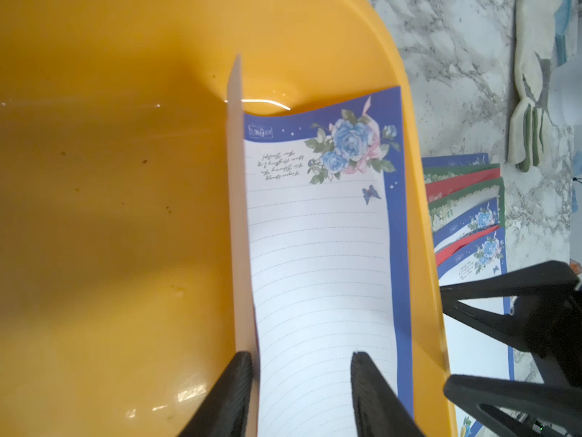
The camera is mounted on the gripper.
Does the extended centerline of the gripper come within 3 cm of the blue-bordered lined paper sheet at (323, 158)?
No
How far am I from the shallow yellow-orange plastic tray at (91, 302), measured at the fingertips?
9.9 cm
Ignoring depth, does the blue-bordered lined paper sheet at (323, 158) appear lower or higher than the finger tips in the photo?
Higher
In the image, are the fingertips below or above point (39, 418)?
Above
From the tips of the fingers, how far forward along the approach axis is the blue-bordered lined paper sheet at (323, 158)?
8.3 cm
